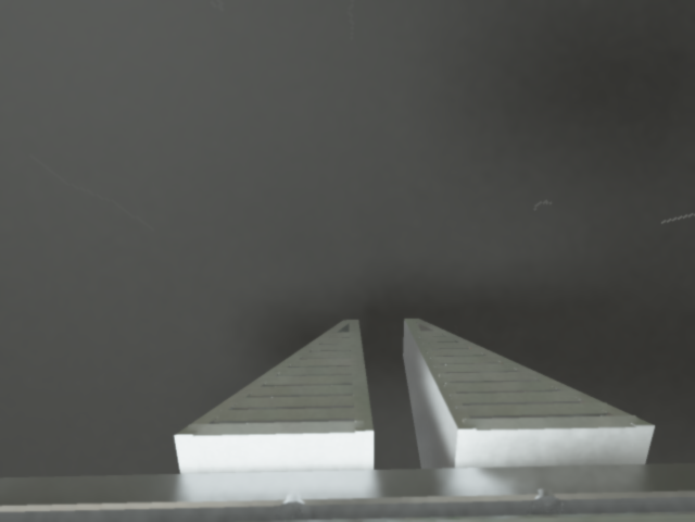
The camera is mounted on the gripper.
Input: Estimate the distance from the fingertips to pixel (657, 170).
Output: 8.2 centimeters
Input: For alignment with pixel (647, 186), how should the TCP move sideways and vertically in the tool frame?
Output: right 6.9 centimeters, then up 3.8 centimeters
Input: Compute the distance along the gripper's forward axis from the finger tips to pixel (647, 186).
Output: 1.0 centimeters
